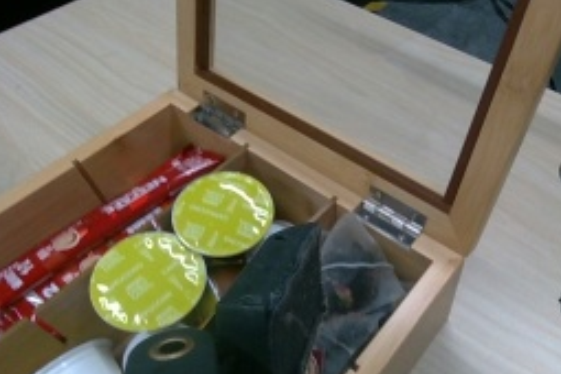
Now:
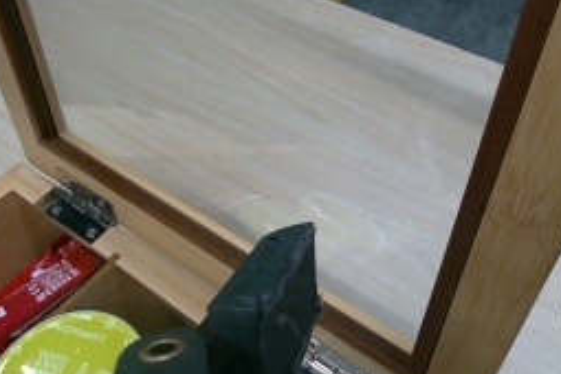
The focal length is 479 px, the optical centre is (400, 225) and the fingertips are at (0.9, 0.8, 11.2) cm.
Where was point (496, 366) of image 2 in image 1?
[497, 188]
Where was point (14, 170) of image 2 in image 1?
[170, 92]
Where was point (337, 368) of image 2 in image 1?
[394, 212]
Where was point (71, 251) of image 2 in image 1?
[201, 152]
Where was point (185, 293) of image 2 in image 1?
[295, 167]
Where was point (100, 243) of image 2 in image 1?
[235, 137]
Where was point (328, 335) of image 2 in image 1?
[390, 185]
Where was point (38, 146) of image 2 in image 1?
[193, 75]
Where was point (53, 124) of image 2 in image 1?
[207, 60]
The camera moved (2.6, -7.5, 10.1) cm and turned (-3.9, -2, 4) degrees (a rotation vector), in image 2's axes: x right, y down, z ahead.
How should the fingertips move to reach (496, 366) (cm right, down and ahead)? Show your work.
Same point in image 1: (497, 188)
Lens distortion: small
With the camera's turn undone = (497, 188) rotated by (3.9, 2, -4) degrees = (511, 147)
Parallax in y = 147 - 366 = -219 px
Pixels from centre = 147 - 225 = -78 px
Depth = (focal length × move down - pixels from centre × move ahead) / parallax = (479 × (-7.5) - (-78) × 10.1) / (-219) = (-3592.5 - (-787.8)) / (-219) = -2804.7 / (-219) = 12.8 cm
Right of the camera = (x - centre x) × depth / focal length = (496 - 400) × 12.8 / 479 = 2.6 cm
Down from the camera = (y - centre y) × depth / focal length = (366 - 225) × 12.8 / 479 = 3.8 cm
From the fingertips = (right, down, depth) - fingertips = (2.6, 3.8, 12.8) - (0.9, 0.8, 11.2) = (1.7, 3.0, 1.6) cm
Is that point where the fingertips would close? no
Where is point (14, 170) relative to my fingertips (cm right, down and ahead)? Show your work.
Same point in image 1: (170, 92)
Lens distortion: small
With the camera's turn undone = (170, 92) rotated by (3.9, 2, -4) degrees = (176, 75)
Parallax in x = 176 - 14 = 162 px
Pixels from centre = 176 - 400 = -224 px
Depth = (focal length × move right - pixels from centre × move ahead) / parallax = (479 × 2.6 - (-224) × 10.1) / 162 = (1245.4 - (-2262.4)) / 162 = 3507.8 / 162 = 21.7 cm
Right of the camera ≈ -17.7 cm
Down from the camera ≈ -2.5 cm
From the fingertips = (right, down, depth) - fingertips = (-17.7, -2.5, 21.7) - (0.9, 0.8, 11.2) = (-18.6, -3.3, 10.5) cm
Is that point where the fingertips would close? no
